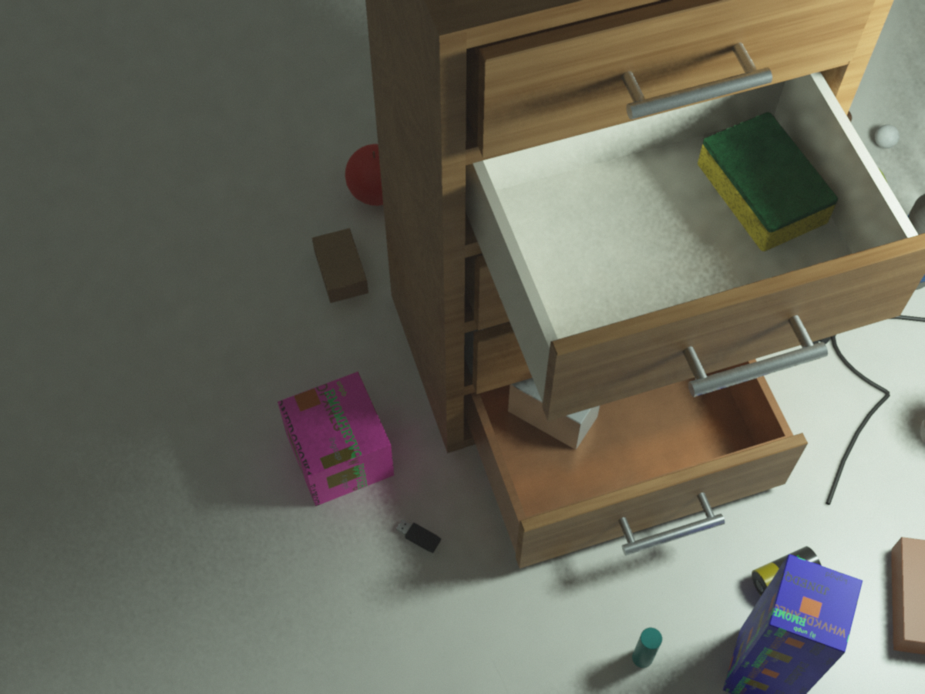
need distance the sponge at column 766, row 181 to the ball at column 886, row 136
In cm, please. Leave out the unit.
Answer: 59.7
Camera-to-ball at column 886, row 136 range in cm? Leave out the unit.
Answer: 153.0
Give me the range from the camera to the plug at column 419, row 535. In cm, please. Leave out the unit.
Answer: 130.2
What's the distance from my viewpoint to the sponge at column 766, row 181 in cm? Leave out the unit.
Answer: 100.8
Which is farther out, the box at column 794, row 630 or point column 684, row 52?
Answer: box at column 794, row 630
